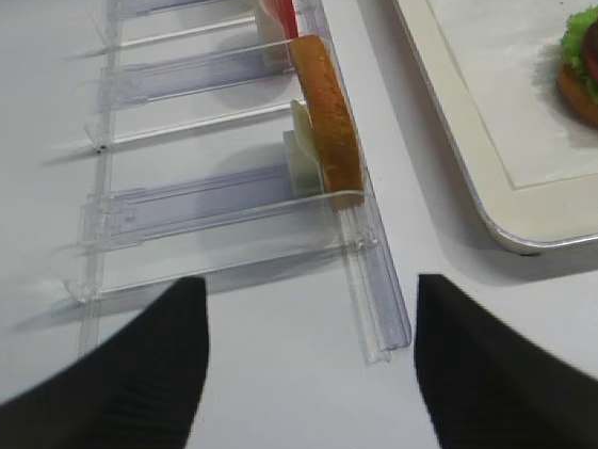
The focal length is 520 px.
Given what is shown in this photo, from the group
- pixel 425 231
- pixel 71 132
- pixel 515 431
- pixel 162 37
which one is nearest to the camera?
pixel 515 431

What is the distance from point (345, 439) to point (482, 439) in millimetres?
192

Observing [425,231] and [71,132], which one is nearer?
[425,231]

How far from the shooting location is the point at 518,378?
75 mm

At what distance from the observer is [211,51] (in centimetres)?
41.7

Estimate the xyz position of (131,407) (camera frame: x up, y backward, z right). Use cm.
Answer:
(-2.5, -7.5, -2.3)

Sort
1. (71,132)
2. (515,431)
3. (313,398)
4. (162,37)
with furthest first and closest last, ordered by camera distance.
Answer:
(162,37) > (71,132) > (313,398) > (515,431)

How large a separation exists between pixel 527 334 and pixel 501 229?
0.184ft

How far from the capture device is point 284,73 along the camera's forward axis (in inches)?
15.52

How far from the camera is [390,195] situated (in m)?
0.327

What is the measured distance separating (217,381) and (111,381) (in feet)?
0.710

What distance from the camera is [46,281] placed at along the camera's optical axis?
0.329 metres

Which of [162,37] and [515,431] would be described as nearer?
[515,431]

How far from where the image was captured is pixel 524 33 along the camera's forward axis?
38.0 cm

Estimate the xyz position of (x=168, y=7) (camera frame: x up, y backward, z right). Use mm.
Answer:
(191, -454, -115)

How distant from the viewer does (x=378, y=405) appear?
0.874 ft

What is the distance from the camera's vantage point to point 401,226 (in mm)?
316

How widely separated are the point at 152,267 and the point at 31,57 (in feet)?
0.811

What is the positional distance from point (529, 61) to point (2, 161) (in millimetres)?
387

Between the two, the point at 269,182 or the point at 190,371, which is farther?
the point at 269,182

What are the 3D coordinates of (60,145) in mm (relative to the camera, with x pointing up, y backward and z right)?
(58, -385, -175)

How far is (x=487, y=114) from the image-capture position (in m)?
0.347

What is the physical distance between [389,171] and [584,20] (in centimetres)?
17.1
